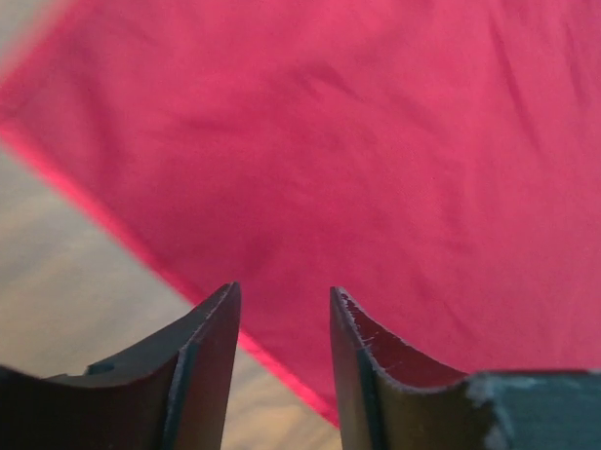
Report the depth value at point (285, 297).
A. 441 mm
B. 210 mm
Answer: B. 210 mm
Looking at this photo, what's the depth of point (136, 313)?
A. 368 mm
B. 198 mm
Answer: B. 198 mm
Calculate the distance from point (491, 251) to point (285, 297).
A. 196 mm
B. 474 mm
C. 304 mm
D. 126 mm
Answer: D. 126 mm
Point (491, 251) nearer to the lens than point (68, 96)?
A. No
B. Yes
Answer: A. No
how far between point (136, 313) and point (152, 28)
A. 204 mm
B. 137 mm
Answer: B. 137 mm
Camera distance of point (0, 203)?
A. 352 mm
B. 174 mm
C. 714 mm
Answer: B. 174 mm
